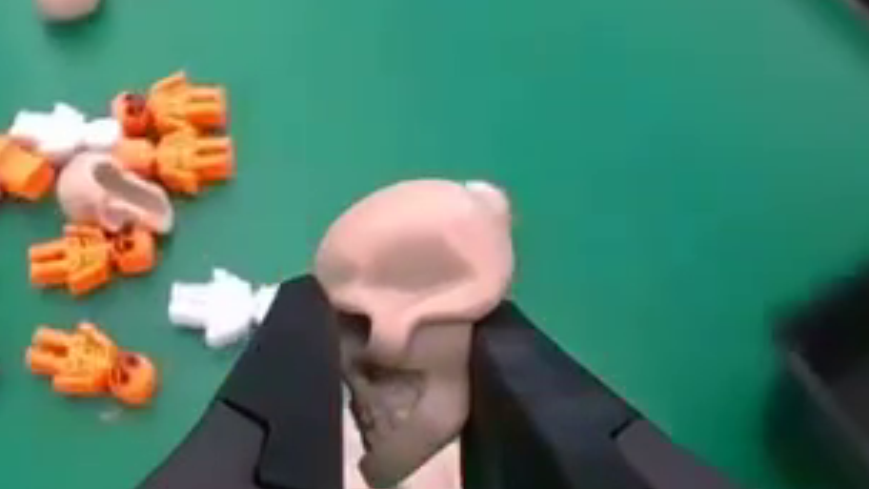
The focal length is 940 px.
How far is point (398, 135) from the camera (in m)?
0.293
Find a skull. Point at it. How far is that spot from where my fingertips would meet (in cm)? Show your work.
Where the fingertips would meet: pixel (406, 339), depth: about 10.9 cm
Skull: pixel (415, 253), depth: about 10.4 cm
Forward = object depth - fingertip depth = 10.4 - 10.9 = -0.5 cm
Right of the fingertips: about 0.1 cm
Down from the fingertips: about -1.0 cm
Total distance = sqrt(forward^2 + right^2 + down^2) = sqrt((-0.5)^2 + 0.1^2 + (-1.0)^2) = 1.1 cm
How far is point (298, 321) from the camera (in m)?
0.096
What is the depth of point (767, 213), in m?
0.279
